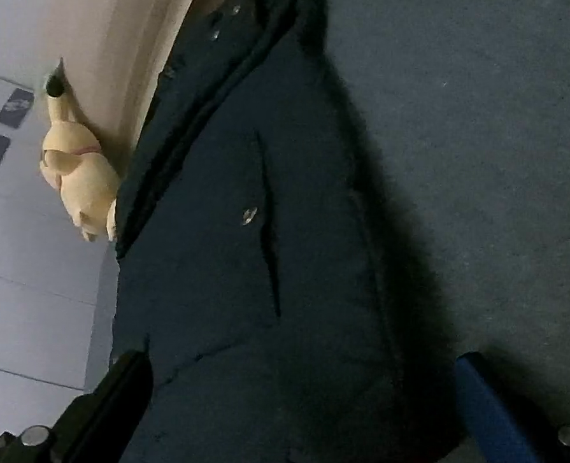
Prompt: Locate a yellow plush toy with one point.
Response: <79, 176>

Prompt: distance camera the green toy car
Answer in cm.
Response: I can't see the green toy car here.

